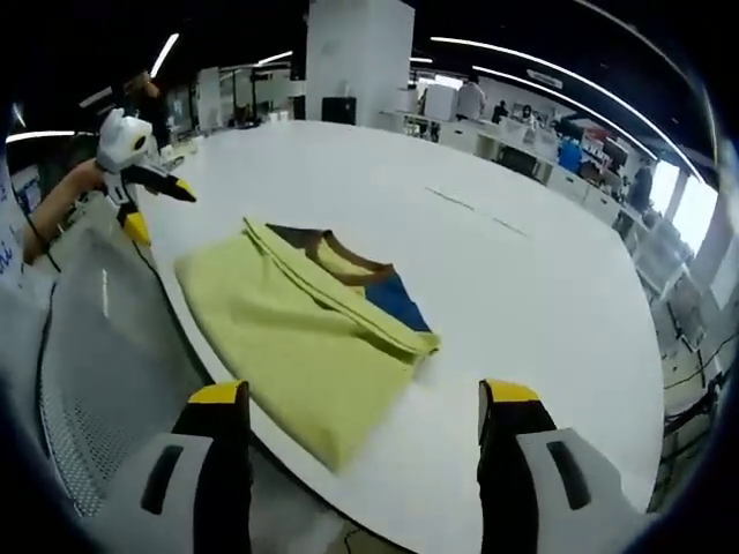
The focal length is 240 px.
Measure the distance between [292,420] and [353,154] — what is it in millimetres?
795

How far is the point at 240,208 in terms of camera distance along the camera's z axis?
46.2 cm

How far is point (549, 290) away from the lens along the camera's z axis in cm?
33.0

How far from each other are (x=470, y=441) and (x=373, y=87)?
10.579 feet

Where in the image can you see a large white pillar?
(359, 58)

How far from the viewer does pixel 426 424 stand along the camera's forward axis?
0.192m

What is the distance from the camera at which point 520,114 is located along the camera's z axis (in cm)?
398.2

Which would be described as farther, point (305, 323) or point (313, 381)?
point (305, 323)

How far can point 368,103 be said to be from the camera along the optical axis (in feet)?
7.813

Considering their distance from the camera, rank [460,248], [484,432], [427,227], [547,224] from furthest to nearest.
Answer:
[547,224]
[427,227]
[460,248]
[484,432]

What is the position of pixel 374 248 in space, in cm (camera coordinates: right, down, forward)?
(1.5, -4.6, 37.7)

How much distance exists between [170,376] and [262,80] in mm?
6603

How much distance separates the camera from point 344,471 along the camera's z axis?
0.515 feet

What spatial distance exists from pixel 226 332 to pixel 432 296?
25.6cm

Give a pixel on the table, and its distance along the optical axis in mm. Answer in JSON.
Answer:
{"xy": [485, 231], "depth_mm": 446}

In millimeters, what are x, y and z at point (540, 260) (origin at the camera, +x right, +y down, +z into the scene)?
(346, -36, 391)

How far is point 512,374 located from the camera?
22.6cm

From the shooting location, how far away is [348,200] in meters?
0.497

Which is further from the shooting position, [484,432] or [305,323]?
[305,323]
